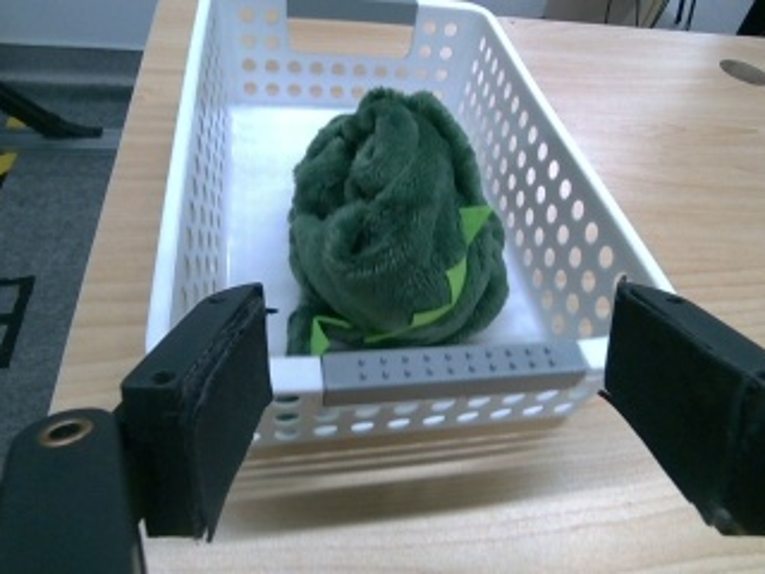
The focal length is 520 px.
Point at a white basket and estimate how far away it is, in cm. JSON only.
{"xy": [264, 89], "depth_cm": 33.7}
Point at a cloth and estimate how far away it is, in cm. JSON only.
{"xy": [398, 233], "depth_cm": 16.7}
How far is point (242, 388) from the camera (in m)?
0.086
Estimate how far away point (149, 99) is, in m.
0.341
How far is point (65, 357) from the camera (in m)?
0.217
